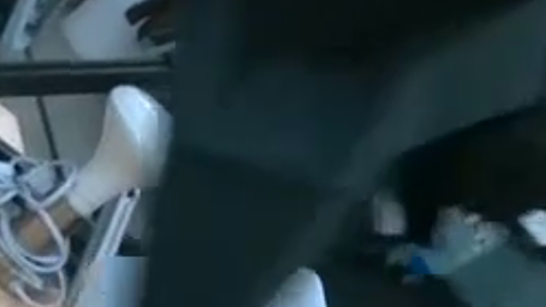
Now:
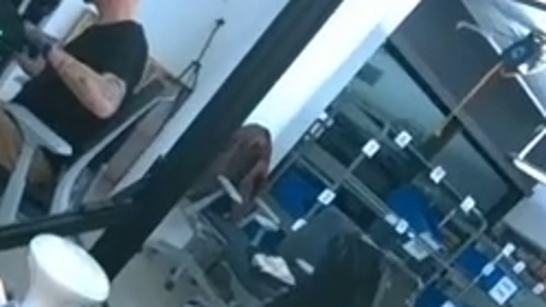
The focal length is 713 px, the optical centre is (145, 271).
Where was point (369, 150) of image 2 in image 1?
hidden
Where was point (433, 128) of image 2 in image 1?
hidden
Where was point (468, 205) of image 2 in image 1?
hidden
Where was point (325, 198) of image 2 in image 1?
hidden
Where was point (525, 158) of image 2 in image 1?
hidden
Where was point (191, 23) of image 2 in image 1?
out of view
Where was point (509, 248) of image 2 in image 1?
hidden
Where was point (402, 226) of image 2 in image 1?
hidden
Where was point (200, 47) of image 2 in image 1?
out of view
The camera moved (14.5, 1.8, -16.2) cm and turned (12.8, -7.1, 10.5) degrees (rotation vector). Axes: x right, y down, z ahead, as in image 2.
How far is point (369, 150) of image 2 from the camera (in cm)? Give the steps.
In image 1: hidden, so can't triangulate
Estimated depth ≈ 515.3 cm
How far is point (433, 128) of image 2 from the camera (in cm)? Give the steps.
In image 1: hidden, so can't triangulate
Estimated depth ≈ 519.2 cm
